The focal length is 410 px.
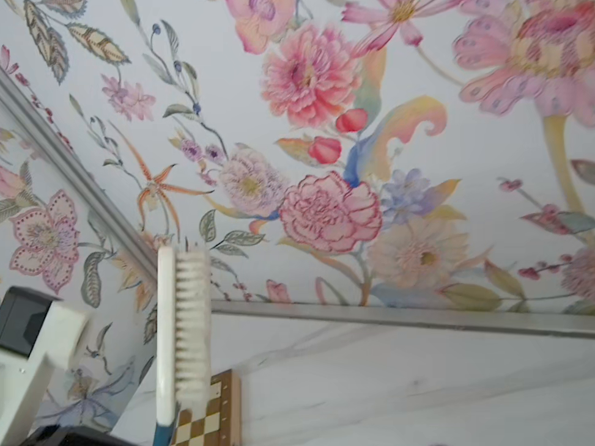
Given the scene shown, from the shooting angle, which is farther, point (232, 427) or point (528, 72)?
point (232, 427)

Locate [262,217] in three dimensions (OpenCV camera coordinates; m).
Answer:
(-0.061, -0.008, 0.646)

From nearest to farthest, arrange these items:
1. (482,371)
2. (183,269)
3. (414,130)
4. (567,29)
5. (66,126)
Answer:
(183,269) → (567,29) → (414,130) → (482,371) → (66,126)

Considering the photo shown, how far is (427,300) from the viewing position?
0.624 metres

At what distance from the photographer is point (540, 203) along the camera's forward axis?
48.4 cm

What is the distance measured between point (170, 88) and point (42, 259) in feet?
1.320

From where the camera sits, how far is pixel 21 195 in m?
0.665

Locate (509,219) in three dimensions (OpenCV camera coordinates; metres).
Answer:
(0.225, -0.002, 0.508)

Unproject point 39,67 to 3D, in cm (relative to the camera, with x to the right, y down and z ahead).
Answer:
(-41.6, -23.5, 60.2)

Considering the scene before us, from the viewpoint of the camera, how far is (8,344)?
17.8 centimetres

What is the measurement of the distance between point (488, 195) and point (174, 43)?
1.308ft

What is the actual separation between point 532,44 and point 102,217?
0.712m

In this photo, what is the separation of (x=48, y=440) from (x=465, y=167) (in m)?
0.453

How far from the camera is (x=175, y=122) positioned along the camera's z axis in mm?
583

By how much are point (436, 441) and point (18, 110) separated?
78.3 centimetres

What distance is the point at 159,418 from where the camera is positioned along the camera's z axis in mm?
198

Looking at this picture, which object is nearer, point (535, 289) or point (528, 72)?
point (528, 72)

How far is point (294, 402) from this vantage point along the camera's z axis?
58.6cm

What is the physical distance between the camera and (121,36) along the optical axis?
516 millimetres

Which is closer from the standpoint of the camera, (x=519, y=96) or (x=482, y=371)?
(x=519, y=96)

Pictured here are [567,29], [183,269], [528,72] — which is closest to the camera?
[183,269]

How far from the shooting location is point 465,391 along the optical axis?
50.5 cm

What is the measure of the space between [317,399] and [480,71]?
412 millimetres
